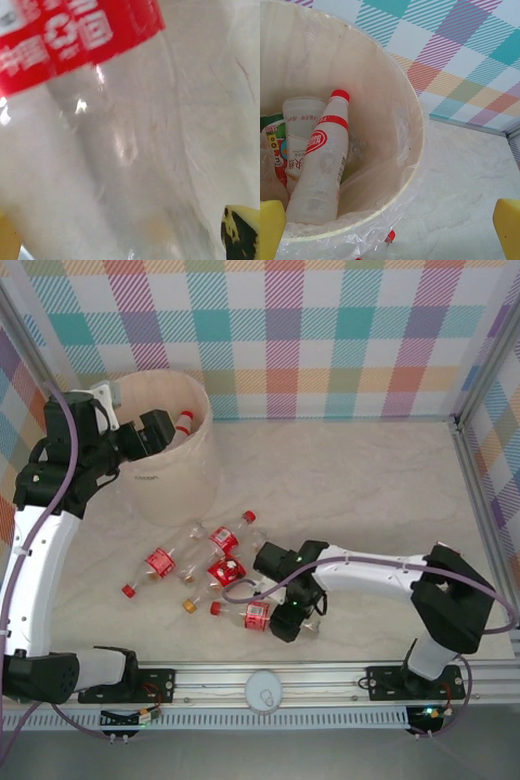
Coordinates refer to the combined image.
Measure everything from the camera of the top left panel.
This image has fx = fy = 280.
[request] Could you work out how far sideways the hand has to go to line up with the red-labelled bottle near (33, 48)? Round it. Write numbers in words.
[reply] left by two centimetres
